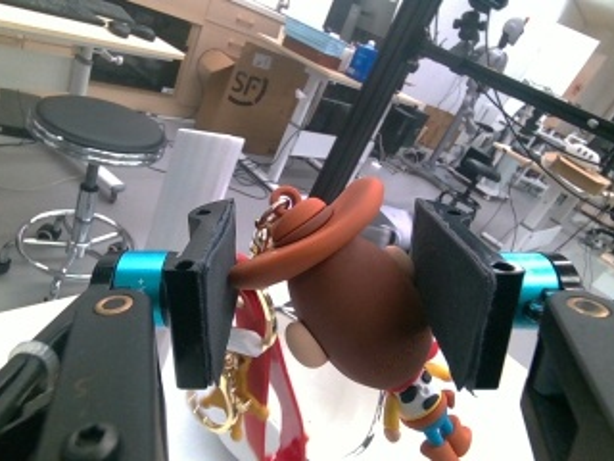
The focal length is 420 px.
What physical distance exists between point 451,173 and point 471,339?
13.716 feet

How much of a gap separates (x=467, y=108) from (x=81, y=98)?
12.375ft

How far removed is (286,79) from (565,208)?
192.6cm

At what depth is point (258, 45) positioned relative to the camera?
235.6cm

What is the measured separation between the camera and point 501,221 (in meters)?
3.657

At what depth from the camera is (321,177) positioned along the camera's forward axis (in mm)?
1550

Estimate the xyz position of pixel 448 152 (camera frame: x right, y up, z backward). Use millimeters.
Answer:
(1428, 790, -4296)

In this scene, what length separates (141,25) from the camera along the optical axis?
1.418 metres

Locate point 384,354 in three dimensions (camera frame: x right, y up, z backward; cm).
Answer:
(1.9, -3.0, -10.2)

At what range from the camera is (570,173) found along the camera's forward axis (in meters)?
2.221

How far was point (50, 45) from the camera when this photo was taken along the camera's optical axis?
1496 mm

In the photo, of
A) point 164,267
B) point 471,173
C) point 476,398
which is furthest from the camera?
point 471,173

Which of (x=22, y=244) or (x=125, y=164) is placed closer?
(x=125, y=164)

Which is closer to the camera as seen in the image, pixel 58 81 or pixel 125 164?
pixel 125 164

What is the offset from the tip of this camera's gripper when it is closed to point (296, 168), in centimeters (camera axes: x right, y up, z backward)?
(-8.2, 44.4, -281.0)

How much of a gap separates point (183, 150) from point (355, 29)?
2737 mm

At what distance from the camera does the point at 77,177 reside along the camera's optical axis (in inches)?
66.73

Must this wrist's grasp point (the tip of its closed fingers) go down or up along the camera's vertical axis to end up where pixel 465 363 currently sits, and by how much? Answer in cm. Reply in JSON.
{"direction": "down", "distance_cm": 1.9}

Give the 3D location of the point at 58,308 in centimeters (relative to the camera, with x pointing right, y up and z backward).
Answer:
(-23.2, -7.2, -37.6)

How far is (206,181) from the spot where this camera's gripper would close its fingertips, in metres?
0.043

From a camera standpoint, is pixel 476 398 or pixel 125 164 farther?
pixel 125 164

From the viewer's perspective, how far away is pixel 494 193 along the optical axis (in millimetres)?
3847

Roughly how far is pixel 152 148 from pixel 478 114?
4.163 metres

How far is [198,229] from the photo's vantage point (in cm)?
9.3

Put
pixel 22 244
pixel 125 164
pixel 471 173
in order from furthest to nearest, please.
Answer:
1. pixel 471 173
2. pixel 22 244
3. pixel 125 164

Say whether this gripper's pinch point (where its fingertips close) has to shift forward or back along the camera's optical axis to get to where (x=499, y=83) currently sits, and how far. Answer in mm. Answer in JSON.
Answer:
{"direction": "forward", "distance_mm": 990}

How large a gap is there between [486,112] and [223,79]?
3.075 meters
